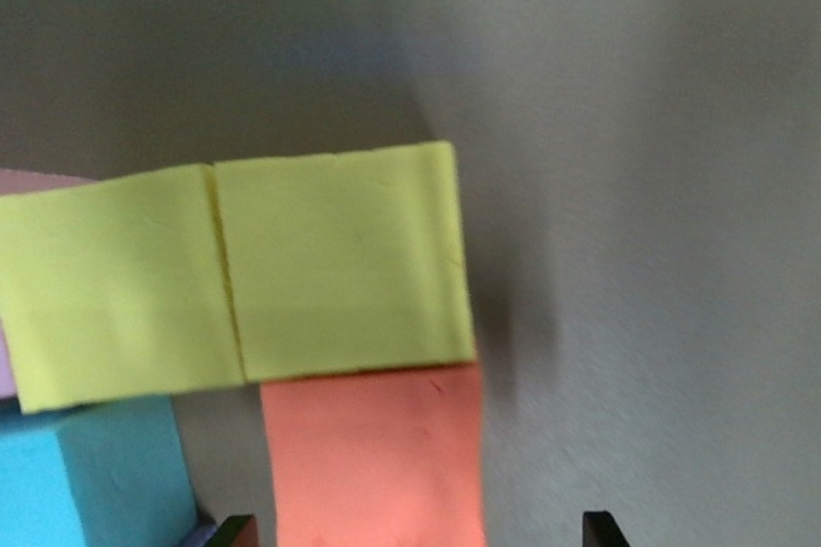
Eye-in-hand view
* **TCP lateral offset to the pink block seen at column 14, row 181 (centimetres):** left 12
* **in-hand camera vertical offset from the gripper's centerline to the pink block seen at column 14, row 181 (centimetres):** up 10
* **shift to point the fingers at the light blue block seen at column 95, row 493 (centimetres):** left 10, up 1
